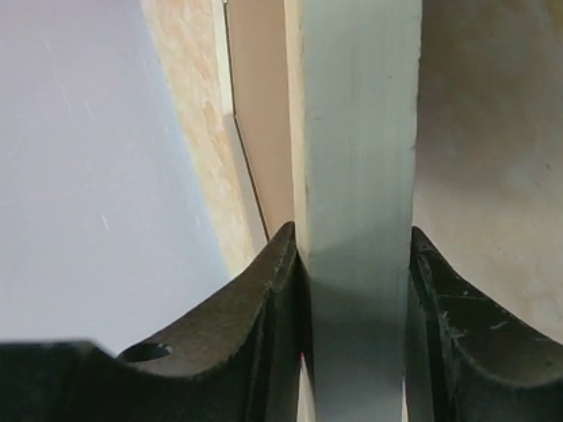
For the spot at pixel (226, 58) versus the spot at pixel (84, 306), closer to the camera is the spot at pixel (226, 58).
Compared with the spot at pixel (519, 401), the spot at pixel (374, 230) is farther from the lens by 6.5 cm.
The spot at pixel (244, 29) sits 38.6 cm from the camera.
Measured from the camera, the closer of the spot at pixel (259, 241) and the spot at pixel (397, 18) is the spot at pixel (397, 18).
